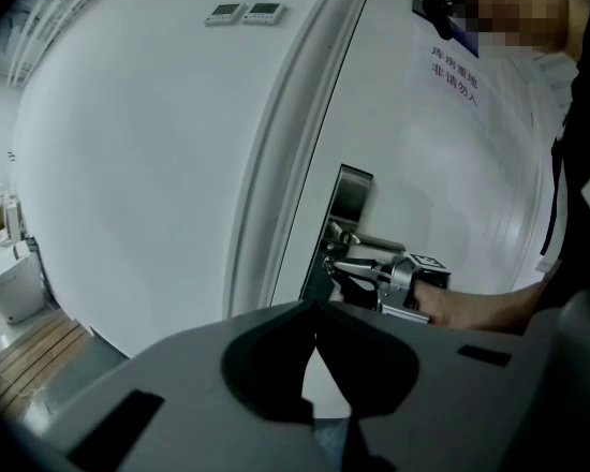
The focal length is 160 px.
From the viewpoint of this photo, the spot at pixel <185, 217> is 31.9cm away.
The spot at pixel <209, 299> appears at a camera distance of 37.3cm.
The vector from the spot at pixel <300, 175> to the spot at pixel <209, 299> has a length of 36.4cm.
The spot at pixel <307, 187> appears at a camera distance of 30.8cm.
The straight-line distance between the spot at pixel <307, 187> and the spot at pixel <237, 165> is 14.0cm.
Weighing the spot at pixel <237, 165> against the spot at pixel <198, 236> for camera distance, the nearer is the spot at pixel <237, 165>.
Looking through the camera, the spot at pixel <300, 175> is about 29.9cm away.
